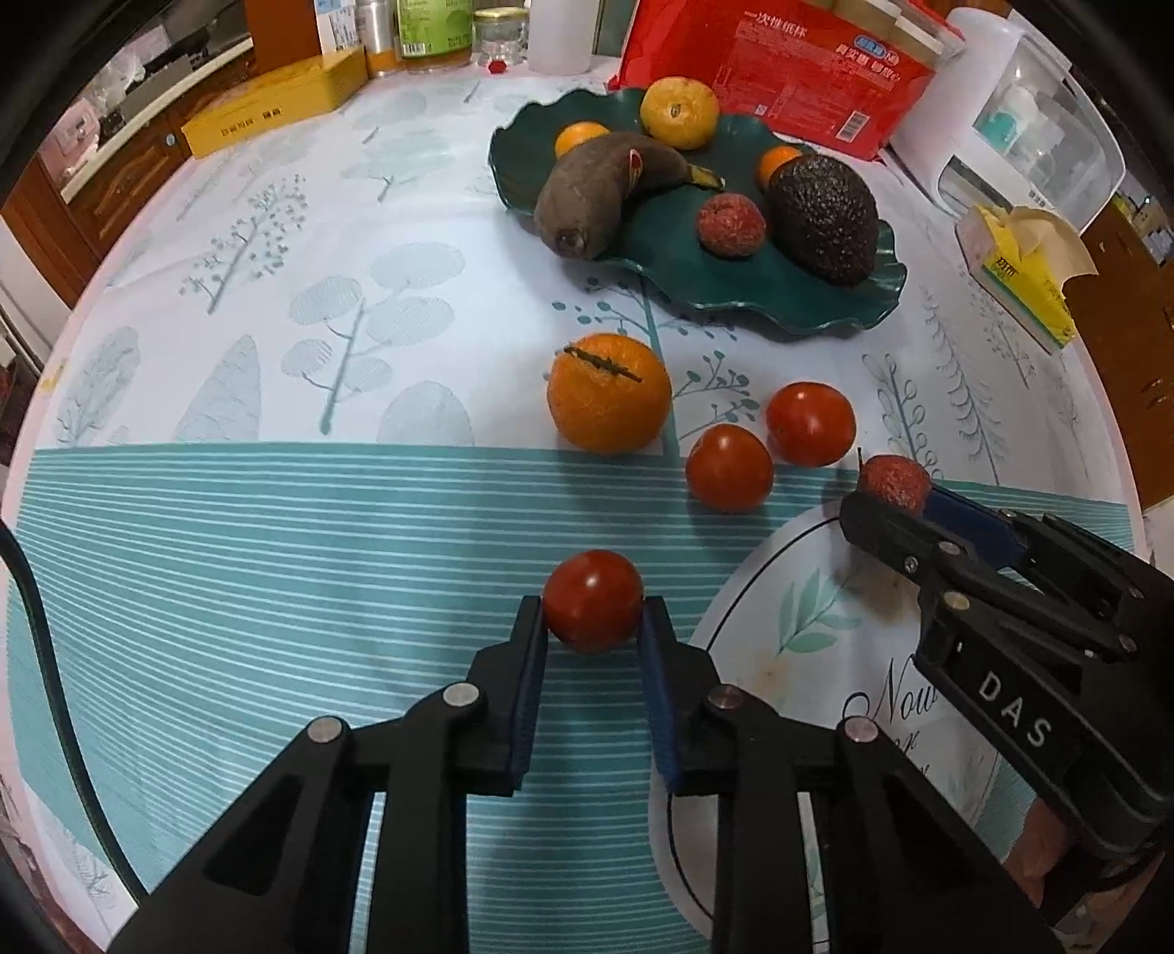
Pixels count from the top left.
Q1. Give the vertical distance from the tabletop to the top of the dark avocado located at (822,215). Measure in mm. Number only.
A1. 59

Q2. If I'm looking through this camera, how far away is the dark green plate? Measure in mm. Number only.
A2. 186

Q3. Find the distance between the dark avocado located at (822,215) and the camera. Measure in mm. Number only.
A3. 158

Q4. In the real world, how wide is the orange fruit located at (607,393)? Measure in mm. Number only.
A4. 38

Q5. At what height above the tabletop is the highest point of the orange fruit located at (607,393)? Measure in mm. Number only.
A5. 36

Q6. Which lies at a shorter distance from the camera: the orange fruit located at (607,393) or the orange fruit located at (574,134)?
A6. orange fruit located at (607,393)

